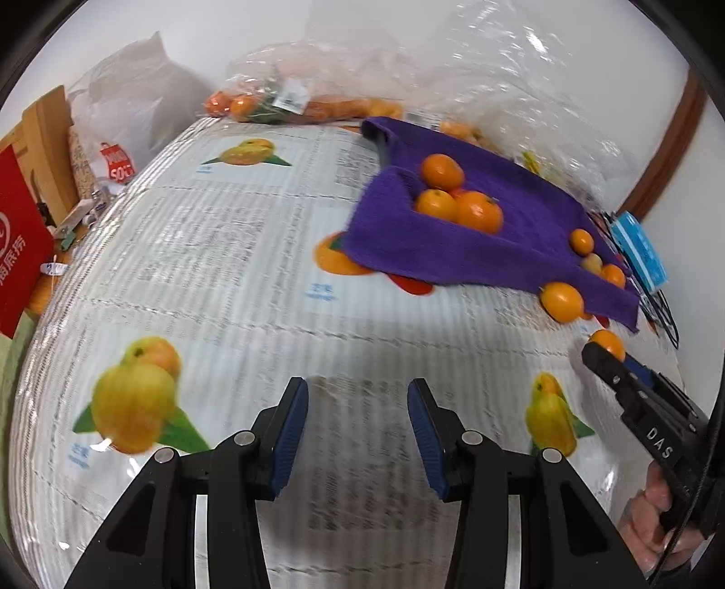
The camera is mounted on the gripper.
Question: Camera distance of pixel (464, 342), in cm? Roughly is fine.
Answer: approximately 16 cm

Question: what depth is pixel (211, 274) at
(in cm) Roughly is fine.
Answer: approximately 15 cm

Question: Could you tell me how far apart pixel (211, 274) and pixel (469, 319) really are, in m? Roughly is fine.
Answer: approximately 0.16 m

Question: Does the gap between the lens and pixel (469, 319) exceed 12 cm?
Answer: yes

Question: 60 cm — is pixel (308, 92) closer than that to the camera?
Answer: yes

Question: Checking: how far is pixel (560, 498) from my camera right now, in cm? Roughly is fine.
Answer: approximately 5 cm

